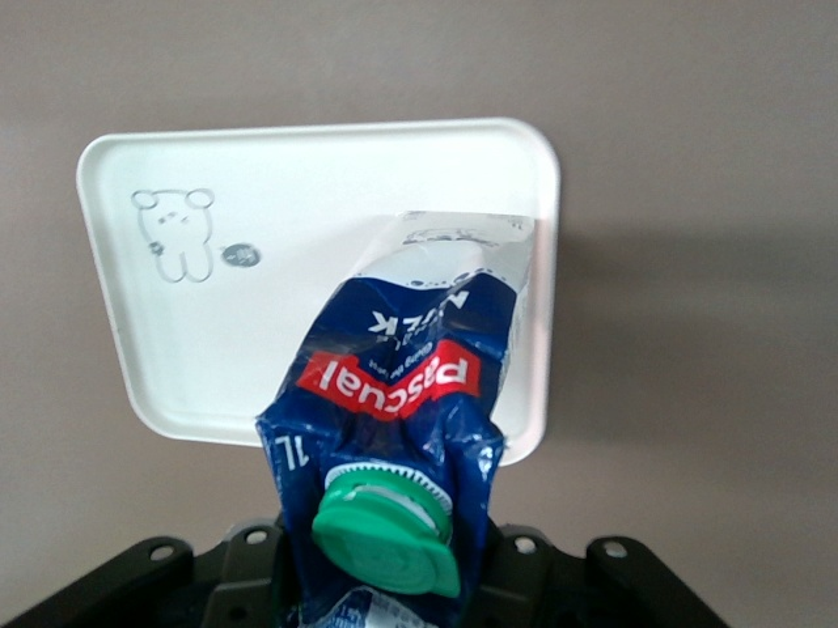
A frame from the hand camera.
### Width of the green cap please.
3.1 cm

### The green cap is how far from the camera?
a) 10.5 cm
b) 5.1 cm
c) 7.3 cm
a)

